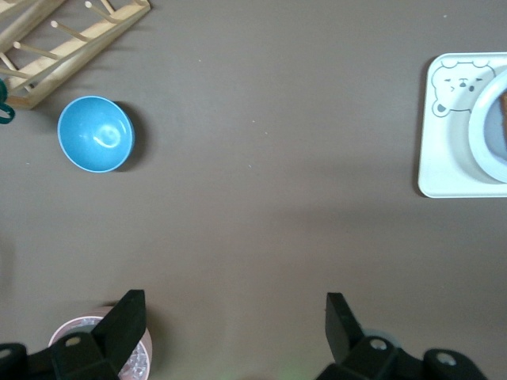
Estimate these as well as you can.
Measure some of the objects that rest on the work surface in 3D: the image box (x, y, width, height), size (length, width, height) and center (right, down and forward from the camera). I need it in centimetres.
blue bowl: [58, 96, 77, 77], [13.2, 12.8, 5.1], [-28.8, -10.3, 57.7] cm

